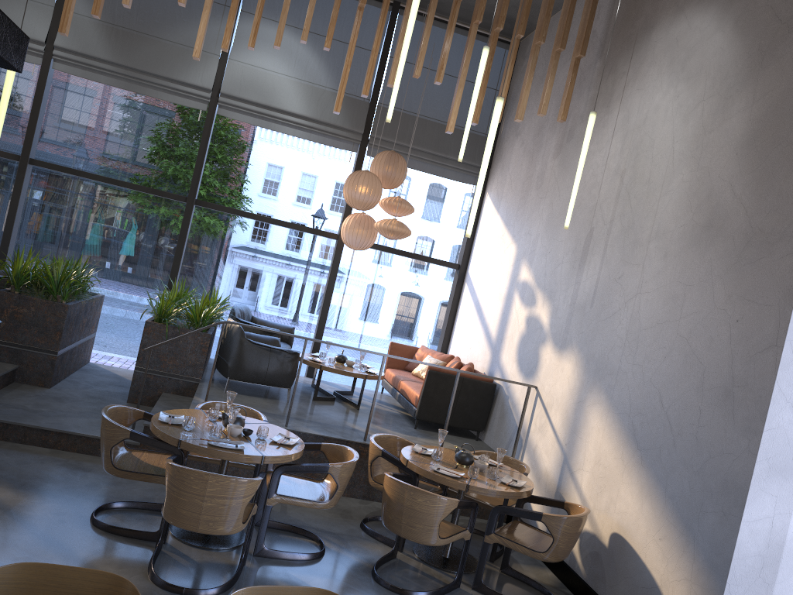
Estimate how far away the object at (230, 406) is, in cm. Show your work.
Endpoints: (229, 391), (231, 422)
Real size ~ 23.4 cm
Size in pixels = sqrt((231 - 229)**2 + (422 - 391)**2) = 31 px
Focal length ~ 690 px
Depth = focal length * real size / size in pixels = 690 * 23.4 / 31 = 520.8 cm
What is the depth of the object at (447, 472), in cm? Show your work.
Endpoints: (430, 465), (464, 477)
Real size ~ 27.5 cm
Size in pixels = sqrt((464 - 430)**2 + (477 - 465)**2) = 36 px
Depth = focal length * real size / size in pixels = 690 * 27.5 / 36 = 527.1 cm
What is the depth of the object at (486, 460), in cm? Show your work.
Endpoints: (474, 455), (503, 458)
Real size ~ 25.2 cm
Size in pixels = sqrt((503 - 474)**2 + (458 - 455)**2) = 29 px
Depth = focal length * real size / size in pixels = 690 * 25.2 / 29 = 599.6 cm
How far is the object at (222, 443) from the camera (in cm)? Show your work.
Endpoints: (200, 439), (244, 447)
Real size ~ 29.0 cm
Size in pixels = sqrt((244 - 200)**2 + (447 - 439)**2) = 45 px
Depth = focal length * real size / size in pixels = 690 * 29.0 / 45 = 444.7 cm
